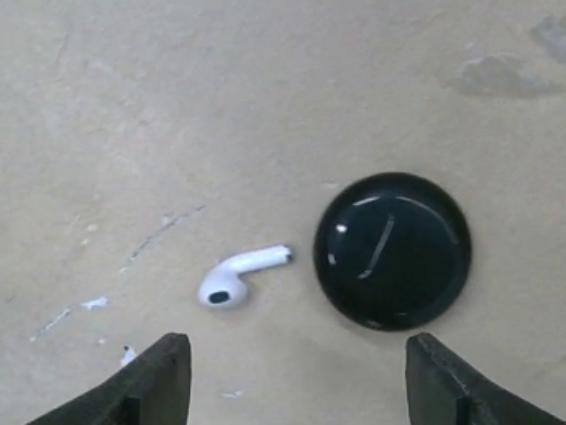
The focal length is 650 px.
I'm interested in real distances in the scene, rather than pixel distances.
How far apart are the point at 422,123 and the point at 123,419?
148 mm

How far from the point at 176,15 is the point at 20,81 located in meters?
0.056

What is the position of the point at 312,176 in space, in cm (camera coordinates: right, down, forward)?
(1.0, -1.1, 21.2)

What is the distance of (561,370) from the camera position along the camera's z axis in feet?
0.680

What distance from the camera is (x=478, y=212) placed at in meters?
0.209

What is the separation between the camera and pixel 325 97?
0.212 metres

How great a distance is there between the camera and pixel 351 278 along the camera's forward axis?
0.629 feet

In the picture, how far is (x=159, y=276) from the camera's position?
21.5 cm

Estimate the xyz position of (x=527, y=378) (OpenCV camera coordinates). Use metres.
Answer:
(0.082, 0.055, 0.208)

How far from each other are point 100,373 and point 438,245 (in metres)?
0.120

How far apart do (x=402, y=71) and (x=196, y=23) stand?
6.8cm

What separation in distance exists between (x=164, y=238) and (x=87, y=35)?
70 mm

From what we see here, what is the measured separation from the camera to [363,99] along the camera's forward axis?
8.34 inches

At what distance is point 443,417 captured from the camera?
0.346 ft

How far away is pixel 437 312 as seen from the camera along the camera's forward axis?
192 millimetres

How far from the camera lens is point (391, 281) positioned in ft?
0.624

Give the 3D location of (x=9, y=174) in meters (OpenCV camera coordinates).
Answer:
(-0.091, -0.012, 0.218)

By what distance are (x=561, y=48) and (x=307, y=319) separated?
11.9cm
